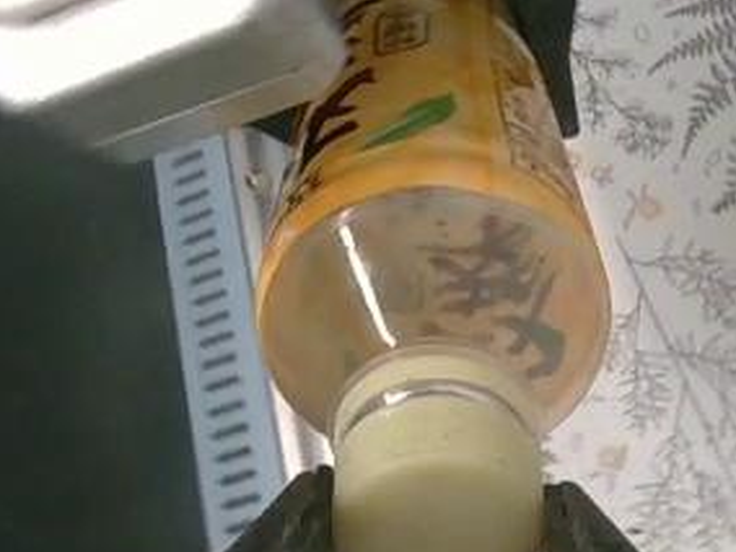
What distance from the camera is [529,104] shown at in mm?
192

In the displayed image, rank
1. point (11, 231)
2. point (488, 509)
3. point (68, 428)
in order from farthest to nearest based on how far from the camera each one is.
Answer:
point (11, 231) → point (68, 428) → point (488, 509)

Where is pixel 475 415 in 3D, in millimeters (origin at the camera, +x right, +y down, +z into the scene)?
(15, 19, 138)

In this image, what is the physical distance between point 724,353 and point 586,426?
61 mm

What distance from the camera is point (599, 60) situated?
45.6 centimetres

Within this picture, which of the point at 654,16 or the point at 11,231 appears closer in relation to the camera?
the point at 654,16

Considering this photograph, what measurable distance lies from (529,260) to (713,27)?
321 mm

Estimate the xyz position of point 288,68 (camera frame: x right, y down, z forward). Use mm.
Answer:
(-10, -27, 136)

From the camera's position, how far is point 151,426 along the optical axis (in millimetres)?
479

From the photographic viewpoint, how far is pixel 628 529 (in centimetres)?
38.2

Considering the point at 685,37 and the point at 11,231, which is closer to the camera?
the point at 685,37

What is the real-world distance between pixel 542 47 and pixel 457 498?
0.438 ft

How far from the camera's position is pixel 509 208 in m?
0.16

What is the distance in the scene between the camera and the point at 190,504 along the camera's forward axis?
45.7 centimetres

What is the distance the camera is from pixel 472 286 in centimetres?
16.4

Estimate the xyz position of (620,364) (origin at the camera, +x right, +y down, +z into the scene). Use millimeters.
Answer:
(103, 36, 406)

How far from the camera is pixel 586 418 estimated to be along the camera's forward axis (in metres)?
0.40

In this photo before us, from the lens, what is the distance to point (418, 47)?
0.660ft

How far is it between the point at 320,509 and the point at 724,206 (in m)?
0.33

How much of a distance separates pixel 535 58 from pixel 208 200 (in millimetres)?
296

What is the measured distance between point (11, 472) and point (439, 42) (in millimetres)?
377

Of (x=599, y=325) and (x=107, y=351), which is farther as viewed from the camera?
(x=107, y=351)

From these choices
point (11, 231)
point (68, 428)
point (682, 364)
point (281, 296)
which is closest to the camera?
point (281, 296)
